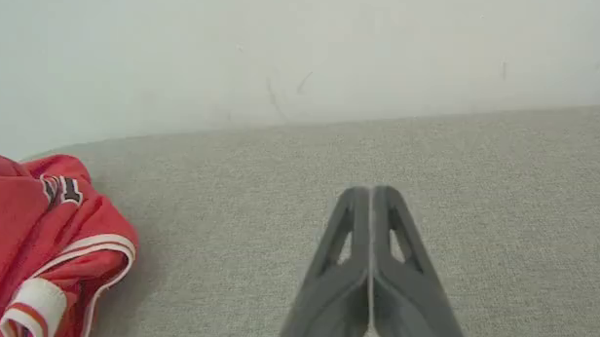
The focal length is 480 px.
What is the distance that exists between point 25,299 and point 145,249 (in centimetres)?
9.9

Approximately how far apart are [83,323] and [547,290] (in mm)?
241

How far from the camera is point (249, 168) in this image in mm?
395

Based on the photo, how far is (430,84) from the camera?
53.7 cm

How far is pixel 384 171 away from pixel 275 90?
0.250 meters

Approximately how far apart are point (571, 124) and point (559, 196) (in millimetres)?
102

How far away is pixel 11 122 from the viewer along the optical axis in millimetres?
625

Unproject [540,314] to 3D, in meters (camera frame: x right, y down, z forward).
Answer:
(0.120, 0.074, 0.229)

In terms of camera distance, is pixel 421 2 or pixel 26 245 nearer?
pixel 26 245

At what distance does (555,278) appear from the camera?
0.242 meters

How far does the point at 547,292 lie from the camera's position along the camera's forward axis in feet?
0.774

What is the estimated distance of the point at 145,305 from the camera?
297 mm

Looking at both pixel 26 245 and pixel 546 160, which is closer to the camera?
pixel 26 245

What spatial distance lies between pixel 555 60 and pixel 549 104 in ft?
0.193

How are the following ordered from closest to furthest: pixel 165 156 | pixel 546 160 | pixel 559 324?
pixel 559 324 → pixel 546 160 → pixel 165 156

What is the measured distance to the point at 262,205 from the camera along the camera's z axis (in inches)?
13.75

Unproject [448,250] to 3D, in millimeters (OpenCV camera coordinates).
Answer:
(86, 49, 272)

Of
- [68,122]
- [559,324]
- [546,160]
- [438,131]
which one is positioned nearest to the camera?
[559,324]

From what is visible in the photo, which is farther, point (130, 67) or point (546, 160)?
point (130, 67)

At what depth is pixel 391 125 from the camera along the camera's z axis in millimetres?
410

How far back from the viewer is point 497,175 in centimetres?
31.7

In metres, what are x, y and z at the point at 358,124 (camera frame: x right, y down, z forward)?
(0.053, -0.039, 0.426)

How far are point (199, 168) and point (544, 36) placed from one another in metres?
0.387
